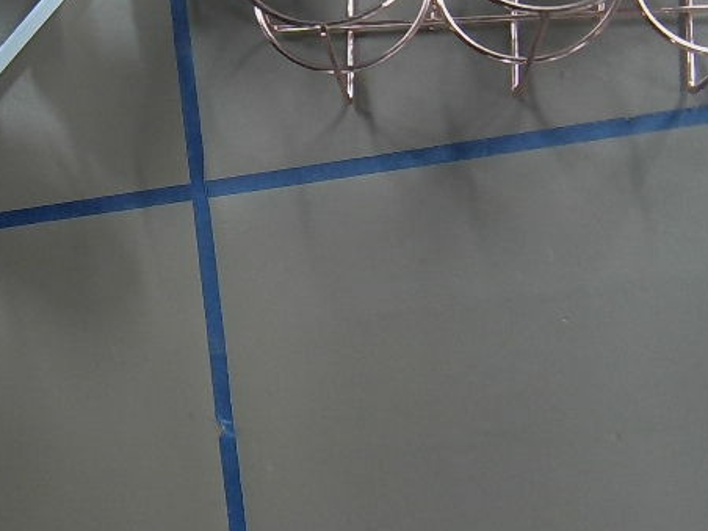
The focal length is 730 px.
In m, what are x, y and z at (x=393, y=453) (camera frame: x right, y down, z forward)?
(0.021, 0.102, 0.395)

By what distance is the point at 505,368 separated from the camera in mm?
392

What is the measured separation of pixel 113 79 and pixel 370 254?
0.601 ft

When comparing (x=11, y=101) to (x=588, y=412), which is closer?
(x=588, y=412)

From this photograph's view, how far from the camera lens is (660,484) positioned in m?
0.382

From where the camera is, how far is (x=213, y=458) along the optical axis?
15.88 inches

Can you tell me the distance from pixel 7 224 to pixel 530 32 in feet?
1.044

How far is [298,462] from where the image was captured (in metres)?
0.399

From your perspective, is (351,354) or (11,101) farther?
(11,101)

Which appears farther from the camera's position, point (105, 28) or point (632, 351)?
point (105, 28)

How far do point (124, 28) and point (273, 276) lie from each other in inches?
6.75

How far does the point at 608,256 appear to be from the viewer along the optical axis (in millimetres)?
390

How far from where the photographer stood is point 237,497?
401mm

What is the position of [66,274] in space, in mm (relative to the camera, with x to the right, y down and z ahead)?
(-168, 5, 417)

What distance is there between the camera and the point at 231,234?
40.9 cm

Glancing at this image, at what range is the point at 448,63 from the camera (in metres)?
0.403

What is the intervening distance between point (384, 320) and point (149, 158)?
164mm

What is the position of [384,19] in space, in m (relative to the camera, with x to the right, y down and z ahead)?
(0.017, -0.136, 0.406)

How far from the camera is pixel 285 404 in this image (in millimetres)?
401

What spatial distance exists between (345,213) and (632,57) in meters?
0.171

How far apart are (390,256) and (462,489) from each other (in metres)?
0.130
